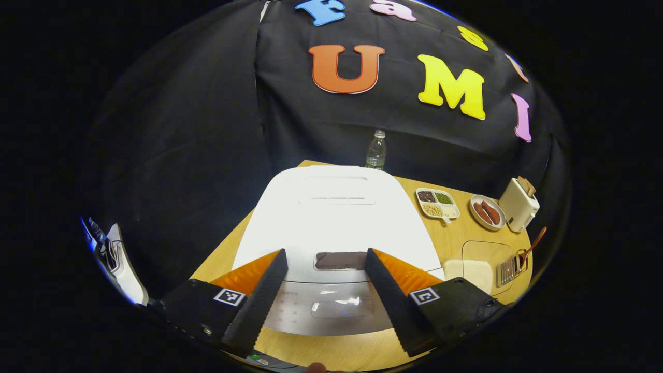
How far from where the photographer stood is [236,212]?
0.71m

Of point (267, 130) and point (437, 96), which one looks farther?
point (267, 130)

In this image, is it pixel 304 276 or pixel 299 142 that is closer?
pixel 304 276

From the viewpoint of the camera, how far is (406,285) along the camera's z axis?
8.5 centimetres

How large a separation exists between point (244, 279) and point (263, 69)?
0.82 m

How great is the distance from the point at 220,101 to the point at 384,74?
0.65 m

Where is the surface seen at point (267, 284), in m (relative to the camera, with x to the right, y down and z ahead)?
(-0.045, 0.078, 0.092)

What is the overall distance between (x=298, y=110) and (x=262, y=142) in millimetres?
242

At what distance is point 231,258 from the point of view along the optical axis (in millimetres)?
280

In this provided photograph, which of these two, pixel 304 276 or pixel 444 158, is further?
pixel 444 158

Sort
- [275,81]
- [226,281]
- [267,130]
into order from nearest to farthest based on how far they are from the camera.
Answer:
[226,281] < [275,81] < [267,130]

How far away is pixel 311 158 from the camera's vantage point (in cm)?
73.3

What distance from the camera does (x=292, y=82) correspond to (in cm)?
54.9

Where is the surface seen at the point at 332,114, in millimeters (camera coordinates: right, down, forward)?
(8, -335, 603)

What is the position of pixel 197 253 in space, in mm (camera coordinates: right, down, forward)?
(-652, 365, 548)

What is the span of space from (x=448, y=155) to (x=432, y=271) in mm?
643

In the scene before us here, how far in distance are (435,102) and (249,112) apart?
2.540 ft

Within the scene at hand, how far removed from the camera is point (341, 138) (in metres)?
0.65

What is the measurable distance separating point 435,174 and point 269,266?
74.3 centimetres

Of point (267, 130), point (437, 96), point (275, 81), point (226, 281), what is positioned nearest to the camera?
point (226, 281)

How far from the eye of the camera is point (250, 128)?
0.62 m

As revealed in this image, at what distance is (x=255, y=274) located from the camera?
0.326 ft

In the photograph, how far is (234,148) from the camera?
60.2 centimetres
